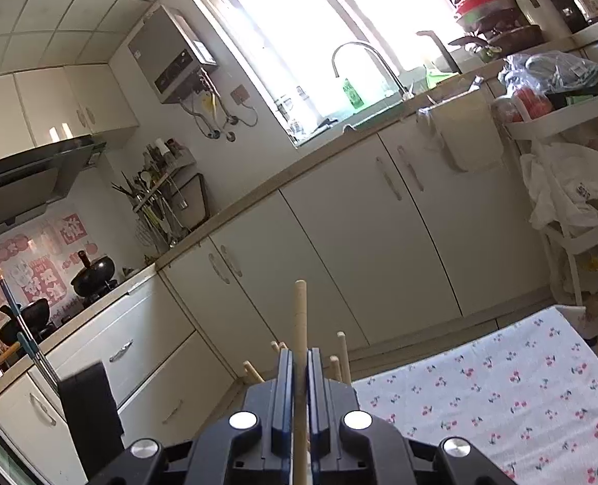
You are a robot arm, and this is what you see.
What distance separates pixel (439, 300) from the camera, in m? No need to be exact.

0.98m.

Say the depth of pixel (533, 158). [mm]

597mm.

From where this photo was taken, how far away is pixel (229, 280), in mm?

1267mm.

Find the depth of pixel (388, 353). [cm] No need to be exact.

113cm.

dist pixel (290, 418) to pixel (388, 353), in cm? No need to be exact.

118cm.

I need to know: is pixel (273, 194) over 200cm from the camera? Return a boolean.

False

